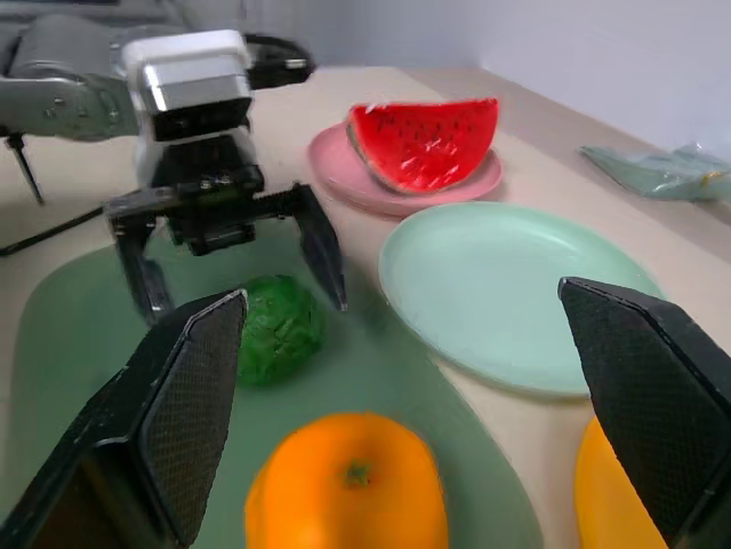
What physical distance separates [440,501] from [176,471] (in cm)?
13.1

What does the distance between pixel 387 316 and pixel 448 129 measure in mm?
227

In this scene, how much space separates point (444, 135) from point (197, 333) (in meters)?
0.40

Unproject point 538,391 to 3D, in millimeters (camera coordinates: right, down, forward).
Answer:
(102, 67, 257)

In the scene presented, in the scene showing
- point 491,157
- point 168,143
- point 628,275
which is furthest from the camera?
point 491,157

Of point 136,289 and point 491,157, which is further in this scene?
point 491,157

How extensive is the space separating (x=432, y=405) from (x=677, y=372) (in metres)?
0.19

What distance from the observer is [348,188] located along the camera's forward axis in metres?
0.41

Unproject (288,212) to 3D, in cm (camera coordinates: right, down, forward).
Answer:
(-4.0, -3.5, 25.4)

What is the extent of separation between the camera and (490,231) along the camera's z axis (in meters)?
0.40

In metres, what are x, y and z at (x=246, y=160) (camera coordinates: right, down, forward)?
(-0.054, -0.054, 0.215)

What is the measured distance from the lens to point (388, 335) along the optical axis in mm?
282

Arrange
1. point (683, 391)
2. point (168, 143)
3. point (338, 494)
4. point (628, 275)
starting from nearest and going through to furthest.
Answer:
point (683, 391), point (338, 494), point (168, 143), point (628, 275)

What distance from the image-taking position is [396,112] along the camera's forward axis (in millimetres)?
405

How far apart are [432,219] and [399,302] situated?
119 mm

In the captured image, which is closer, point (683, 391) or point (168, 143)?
point (683, 391)

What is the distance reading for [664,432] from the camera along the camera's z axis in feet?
0.22

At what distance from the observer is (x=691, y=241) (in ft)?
1.39

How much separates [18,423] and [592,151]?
2.055 feet

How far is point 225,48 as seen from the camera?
171 millimetres

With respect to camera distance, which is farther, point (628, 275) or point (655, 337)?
point (628, 275)

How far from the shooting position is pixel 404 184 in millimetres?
418

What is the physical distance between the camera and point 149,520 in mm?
62
